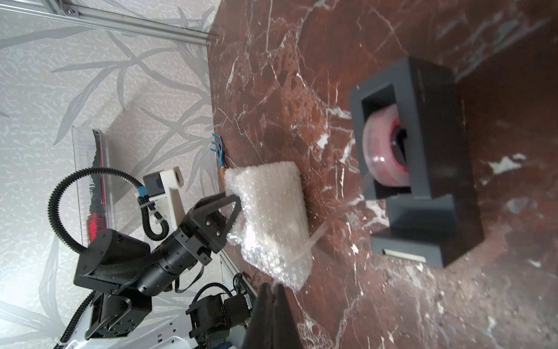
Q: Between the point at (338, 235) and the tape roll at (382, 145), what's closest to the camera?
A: Should be the tape roll at (382, 145).
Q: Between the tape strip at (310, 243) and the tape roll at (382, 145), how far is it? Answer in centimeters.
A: ~18.6 centimeters
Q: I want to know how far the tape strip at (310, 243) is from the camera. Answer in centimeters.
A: Estimated at 27.6 centimeters.
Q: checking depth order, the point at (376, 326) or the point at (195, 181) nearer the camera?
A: That would be the point at (376, 326).
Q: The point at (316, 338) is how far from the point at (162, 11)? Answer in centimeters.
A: Around 84.5 centimeters, point to point.
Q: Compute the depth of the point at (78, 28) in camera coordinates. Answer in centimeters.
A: 56.2 centimeters.
